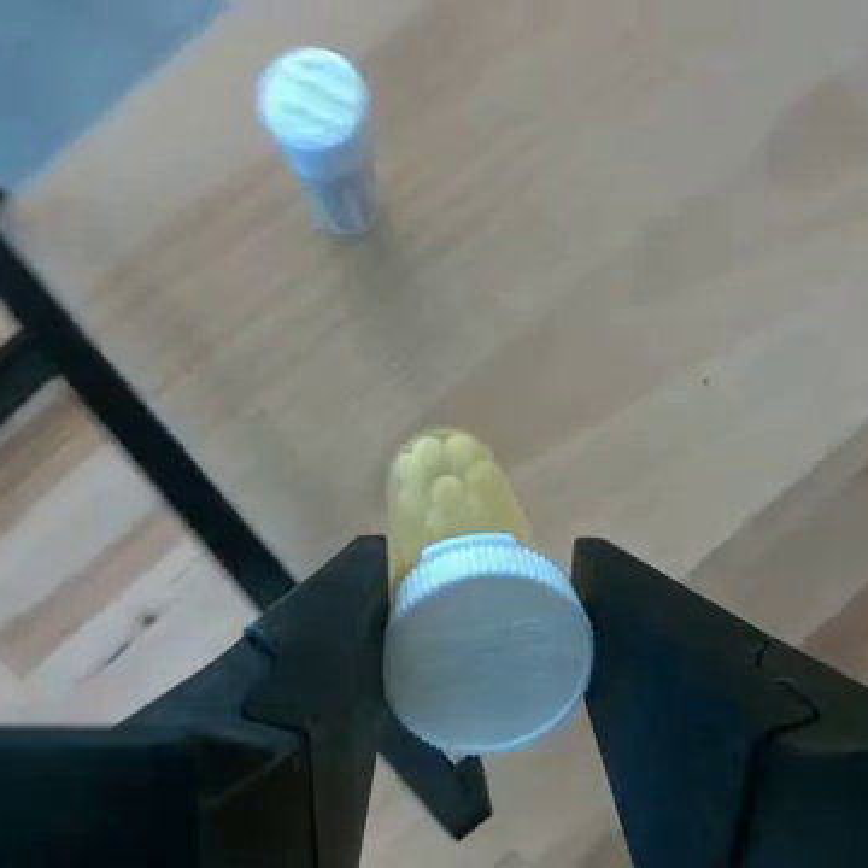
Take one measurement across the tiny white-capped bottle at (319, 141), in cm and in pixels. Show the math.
Physical span ≈ 1.7 cm
Endpoints: (277, 143), (371, 139)
Span in the image = √((371 − 277)² + (143 − 139)²) = 94 px
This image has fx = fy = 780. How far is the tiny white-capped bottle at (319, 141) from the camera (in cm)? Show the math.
Depth = focal length × physical span / span in the image = 780 × 1.7 / 94 = 14.1 cm
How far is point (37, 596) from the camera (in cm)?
36.1
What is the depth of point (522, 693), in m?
0.090
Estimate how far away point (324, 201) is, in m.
0.172
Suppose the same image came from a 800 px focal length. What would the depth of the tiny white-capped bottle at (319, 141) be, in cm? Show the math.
Depth = focal length × physical span / span in the image = 800 × 1.7 / 94 = 14.5 cm
